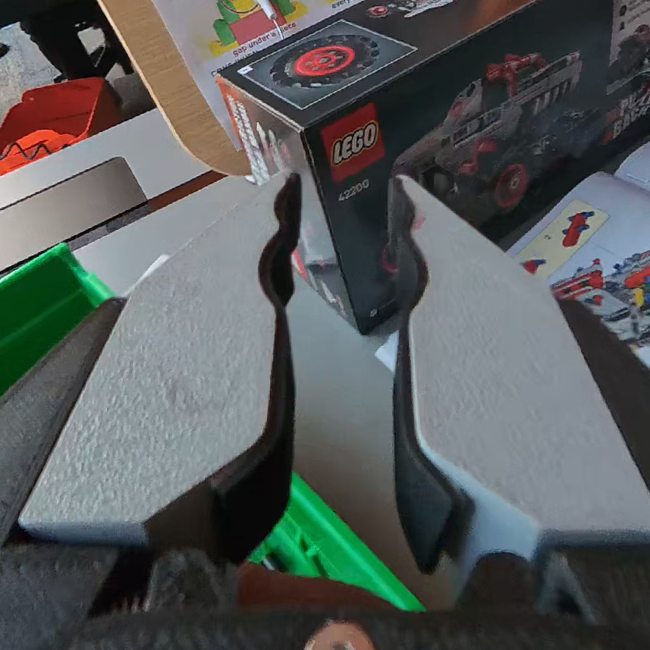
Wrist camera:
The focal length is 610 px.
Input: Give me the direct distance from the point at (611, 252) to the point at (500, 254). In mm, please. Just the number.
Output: 269
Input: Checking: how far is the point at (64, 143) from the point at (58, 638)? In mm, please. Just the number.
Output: 1837
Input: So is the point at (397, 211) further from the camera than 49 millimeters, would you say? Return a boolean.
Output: True
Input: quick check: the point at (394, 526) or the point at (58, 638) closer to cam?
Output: point at (58, 638)
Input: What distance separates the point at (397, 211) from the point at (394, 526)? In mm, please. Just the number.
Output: 195
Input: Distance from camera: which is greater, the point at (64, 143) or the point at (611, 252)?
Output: point at (64, 143)
